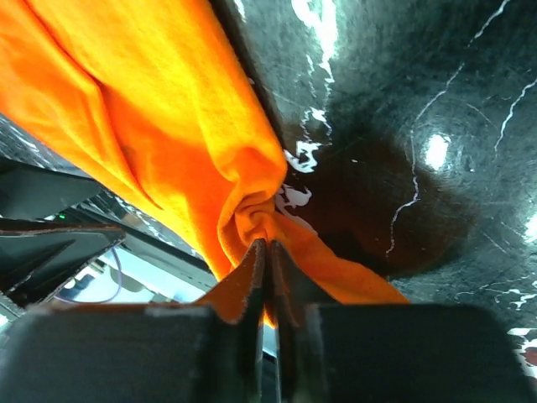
How far away along the pointing direction is the orange t-shirt near column 168, row 109 from the gripper fingertips? Answer: 4.7cm
State the lateral offset of the orange t-shirt near column 168, row 109 with respect to the gripper tips. Answer: Left by 4.5cm
